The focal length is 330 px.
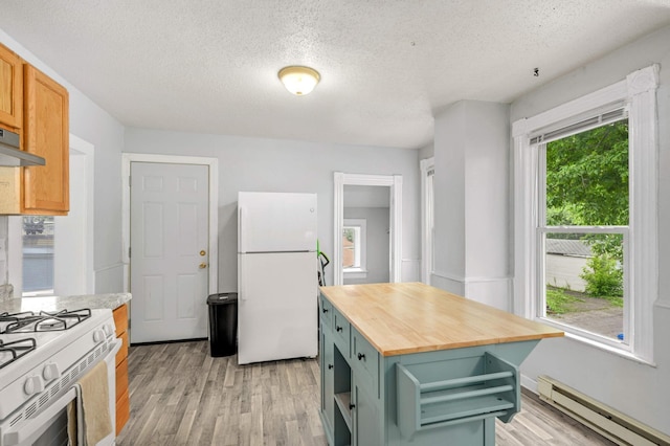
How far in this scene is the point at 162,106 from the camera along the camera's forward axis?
3004 mm

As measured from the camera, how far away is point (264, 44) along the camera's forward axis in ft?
6.53

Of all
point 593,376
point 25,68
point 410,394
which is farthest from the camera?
point 593,376

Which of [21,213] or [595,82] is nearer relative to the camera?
[21,213]

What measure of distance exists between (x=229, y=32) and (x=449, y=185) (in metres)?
2.18

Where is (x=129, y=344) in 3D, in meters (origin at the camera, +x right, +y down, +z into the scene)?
(-2.28, 1.35, 3.64)

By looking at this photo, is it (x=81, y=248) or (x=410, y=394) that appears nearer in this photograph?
(x=410, y=394)

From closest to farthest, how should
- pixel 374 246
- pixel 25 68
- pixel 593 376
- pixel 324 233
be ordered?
pixel 25 68 → pixel 593 376 → pixel 324 233 → pixel 374 246

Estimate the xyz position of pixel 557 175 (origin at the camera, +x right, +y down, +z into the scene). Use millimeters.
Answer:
(1770, -379, 2621)

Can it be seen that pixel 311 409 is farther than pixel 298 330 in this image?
No

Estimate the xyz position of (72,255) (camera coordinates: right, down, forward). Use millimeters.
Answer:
(-2185, 275, 2744)

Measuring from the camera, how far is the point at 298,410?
2.40 m

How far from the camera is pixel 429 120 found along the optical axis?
11.2ft

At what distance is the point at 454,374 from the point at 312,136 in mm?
3276

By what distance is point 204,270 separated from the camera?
151 inches

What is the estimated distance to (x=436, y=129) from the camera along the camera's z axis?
10.7 ft

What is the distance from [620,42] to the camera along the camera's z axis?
6.51ft

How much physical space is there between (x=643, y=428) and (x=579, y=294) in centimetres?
86

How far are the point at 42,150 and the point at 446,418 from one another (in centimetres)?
239

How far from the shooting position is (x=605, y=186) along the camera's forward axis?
2232 millimetres

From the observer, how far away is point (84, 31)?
6.12 feet

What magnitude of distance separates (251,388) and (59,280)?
185 centimetres

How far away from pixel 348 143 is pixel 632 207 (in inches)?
117
